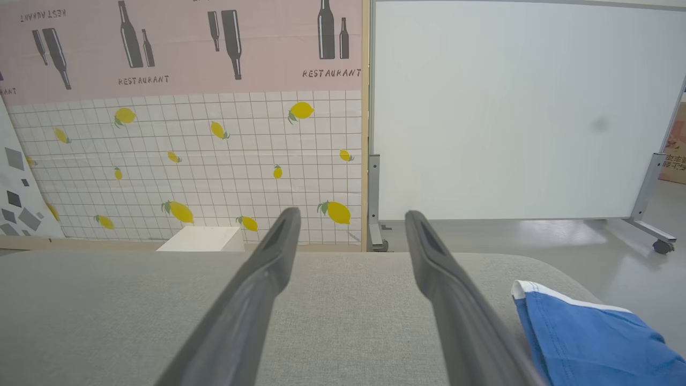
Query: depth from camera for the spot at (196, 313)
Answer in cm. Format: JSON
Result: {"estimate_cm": 32.2}
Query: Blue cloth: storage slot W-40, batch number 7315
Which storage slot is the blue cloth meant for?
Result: The blue cloth is meant for storage slot W-40.
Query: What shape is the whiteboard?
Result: Rectangular
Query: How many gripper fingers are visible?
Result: Two
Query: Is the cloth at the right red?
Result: No, the cloth at the right is blue.
